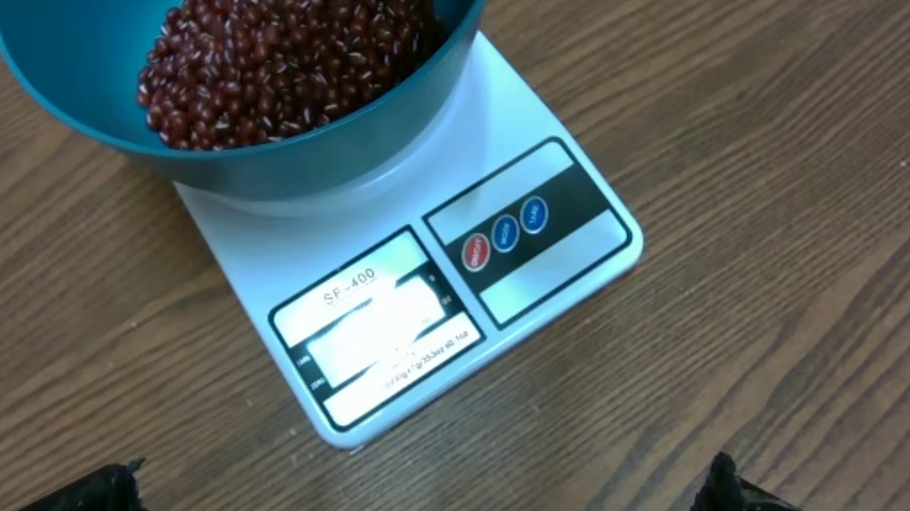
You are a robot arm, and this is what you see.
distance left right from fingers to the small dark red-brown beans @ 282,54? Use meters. 0.054 to the left
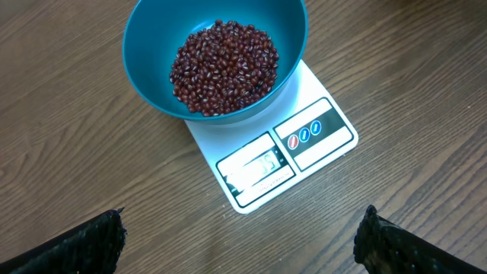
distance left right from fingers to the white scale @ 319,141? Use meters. 0.080 to the right
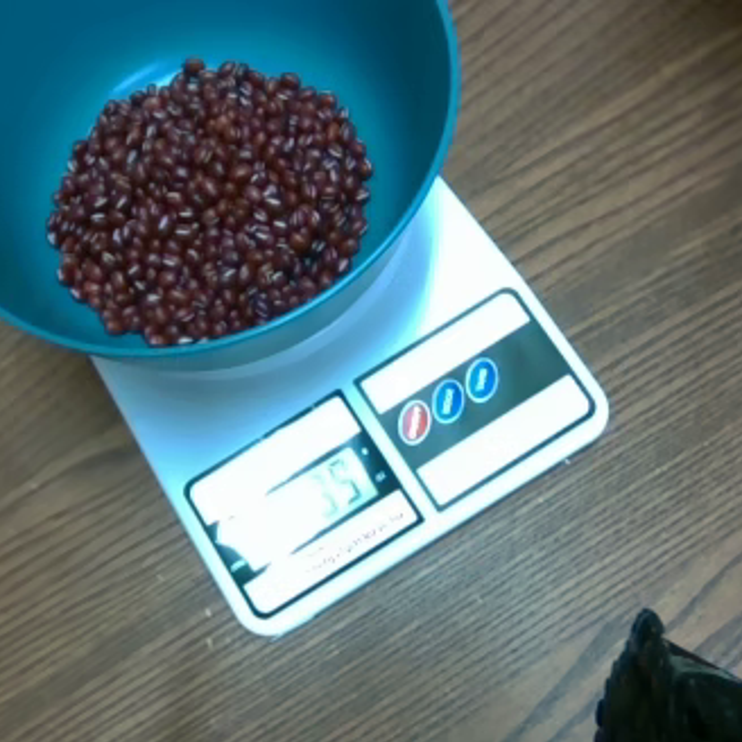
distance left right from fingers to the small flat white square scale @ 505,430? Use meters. 0.084 to the right
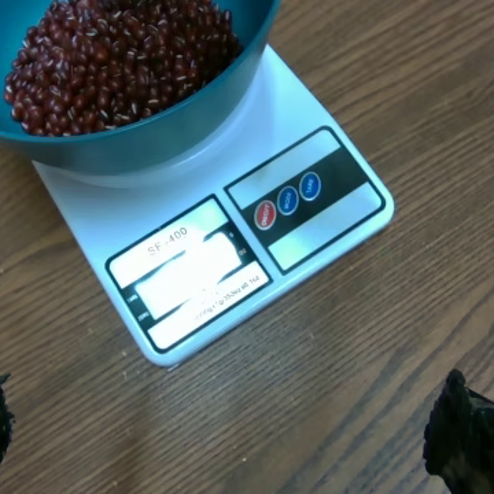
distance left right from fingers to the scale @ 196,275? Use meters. 0.015 to the left
